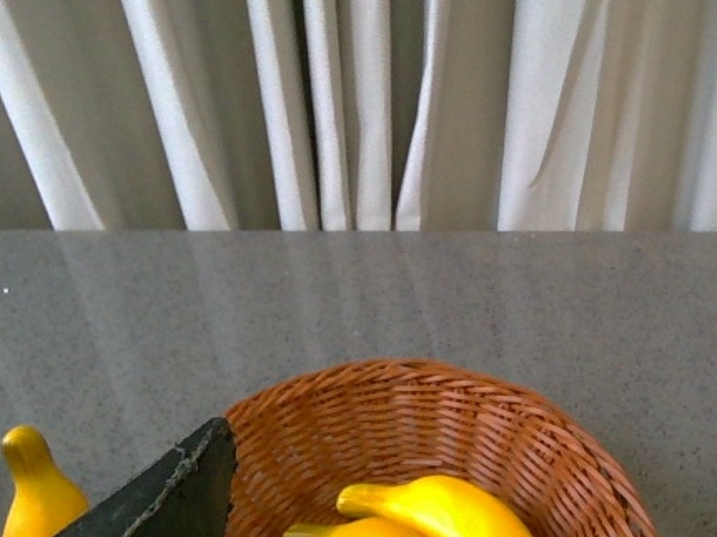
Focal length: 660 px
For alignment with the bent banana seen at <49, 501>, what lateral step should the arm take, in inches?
Left by 7.6in
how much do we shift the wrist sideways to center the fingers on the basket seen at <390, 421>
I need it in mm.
Left by 45mm
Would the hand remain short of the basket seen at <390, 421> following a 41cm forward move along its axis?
Nope
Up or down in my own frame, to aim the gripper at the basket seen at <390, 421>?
Down
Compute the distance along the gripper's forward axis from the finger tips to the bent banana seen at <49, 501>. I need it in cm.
13.5cm
